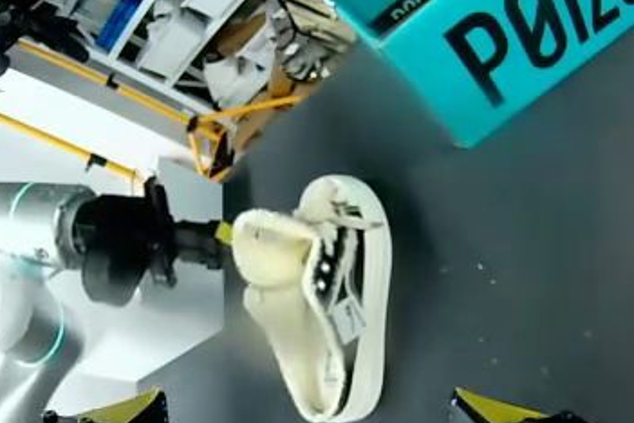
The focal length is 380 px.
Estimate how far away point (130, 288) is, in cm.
33.6
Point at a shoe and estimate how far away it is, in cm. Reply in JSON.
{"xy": [326, 306], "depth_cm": 32.7}
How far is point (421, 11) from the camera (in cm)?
22.3
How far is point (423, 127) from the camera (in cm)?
39.6
